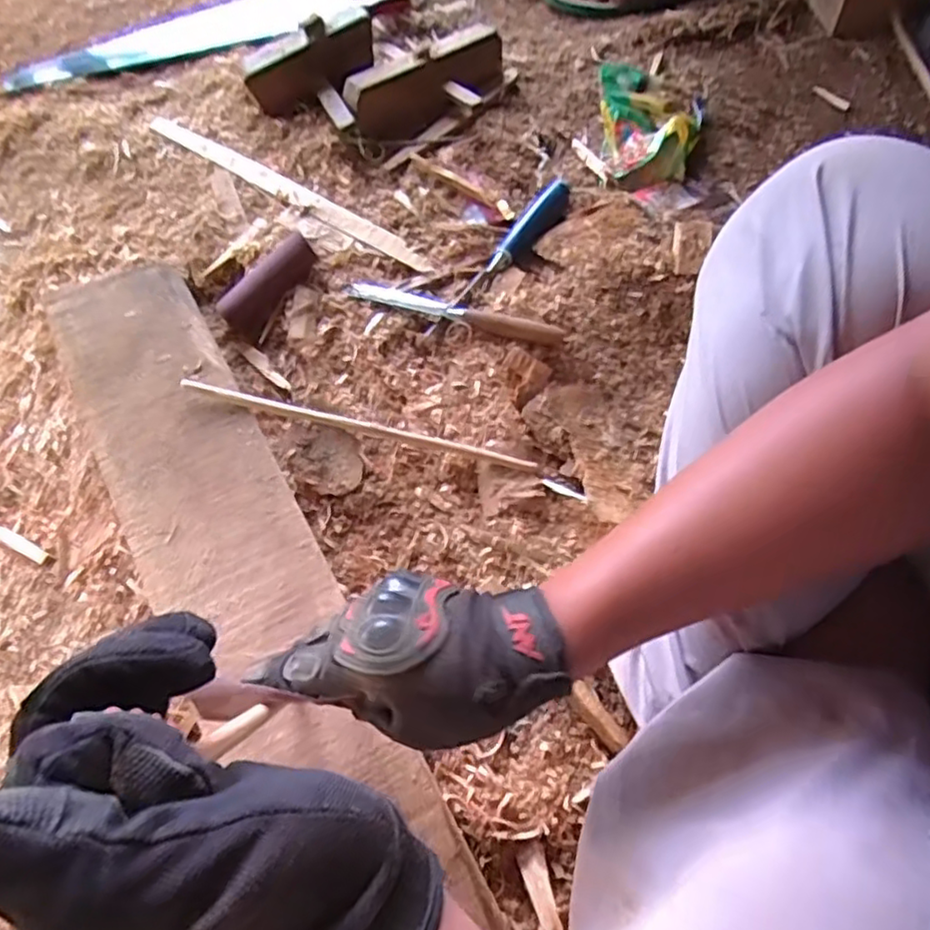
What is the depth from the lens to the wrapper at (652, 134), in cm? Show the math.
Opposite edges: (631, 64), (631, 192)
True span parallel to the image plane ≈ 13.6 cm
Span in the image = 192 − 64 = 128 px
Focal length ≈ 660 px
Distance = focal length × true span ÷ span in the image = 660 × 13.6 ÷ 128 = 70.1 cm
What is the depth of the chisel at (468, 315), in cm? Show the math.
Opposite edges: (346, 288), (563, 340)
True span parallel to the image plane ≈ 20.9 cm
Span in the image = √((563 − 346)² + (340 − 288)²) = 223 px
Distance = focal length × true span ÷ span in the image = 660 × 20.9 ÷ 223 = 61.9 cm
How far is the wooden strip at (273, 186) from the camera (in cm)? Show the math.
Opposite edges: (153, 119), (432, 268)
True span parallel to the image plane ≈ 32.6 cm
Span in the image = √((432 − 153)² + (268 − 119)²) = 316 px
Distance = focal length × true span ÷ span in the image = 660 × 32.6 ÷ 316 = 68.1 cm
